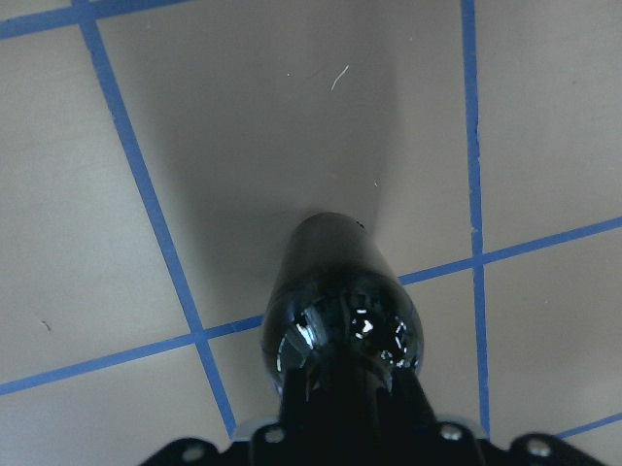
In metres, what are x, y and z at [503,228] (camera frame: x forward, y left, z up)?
(0.375, -0.157, 0.003)

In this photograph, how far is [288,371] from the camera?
0.509 feet

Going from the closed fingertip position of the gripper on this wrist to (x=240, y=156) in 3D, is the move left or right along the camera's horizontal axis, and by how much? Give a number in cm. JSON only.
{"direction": "left", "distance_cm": 6.4}

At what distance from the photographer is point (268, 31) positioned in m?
0.287

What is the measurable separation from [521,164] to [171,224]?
0.273 metres

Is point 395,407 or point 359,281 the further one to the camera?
point 359,281

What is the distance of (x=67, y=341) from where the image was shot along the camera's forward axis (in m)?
0.342

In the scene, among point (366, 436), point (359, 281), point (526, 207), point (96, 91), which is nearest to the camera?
point (366, 436)

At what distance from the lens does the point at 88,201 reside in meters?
0.306

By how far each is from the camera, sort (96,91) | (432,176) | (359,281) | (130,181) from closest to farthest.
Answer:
(359,281) → (96,91) → (130,181) → (432,176)

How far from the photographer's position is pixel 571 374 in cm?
45.7

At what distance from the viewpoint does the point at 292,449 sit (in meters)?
0.108

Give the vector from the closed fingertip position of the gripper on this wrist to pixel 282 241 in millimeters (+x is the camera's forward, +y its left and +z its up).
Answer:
(183, 37, 52)

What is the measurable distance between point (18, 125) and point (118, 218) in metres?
0.082

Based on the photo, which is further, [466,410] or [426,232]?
[466,410]

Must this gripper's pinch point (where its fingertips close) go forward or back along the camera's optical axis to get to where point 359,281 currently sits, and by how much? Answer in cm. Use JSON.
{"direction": "forward", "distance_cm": 3.5}

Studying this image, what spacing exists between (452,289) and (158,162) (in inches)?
10.22

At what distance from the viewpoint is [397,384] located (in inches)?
5.64

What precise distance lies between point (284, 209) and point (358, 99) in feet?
0.310

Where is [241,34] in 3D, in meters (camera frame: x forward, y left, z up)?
(0.284, 0.047, 0.125)

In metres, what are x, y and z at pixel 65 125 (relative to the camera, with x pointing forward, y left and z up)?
(0.286, 0.159, 0.068)

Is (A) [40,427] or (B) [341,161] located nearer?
(B) [341,161]

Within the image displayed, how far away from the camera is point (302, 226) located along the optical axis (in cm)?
32.8

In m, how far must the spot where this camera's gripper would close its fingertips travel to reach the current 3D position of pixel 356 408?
0.038

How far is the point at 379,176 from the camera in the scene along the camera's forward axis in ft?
1.108

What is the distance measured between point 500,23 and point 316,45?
13.0cm

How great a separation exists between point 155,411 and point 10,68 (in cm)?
27.9
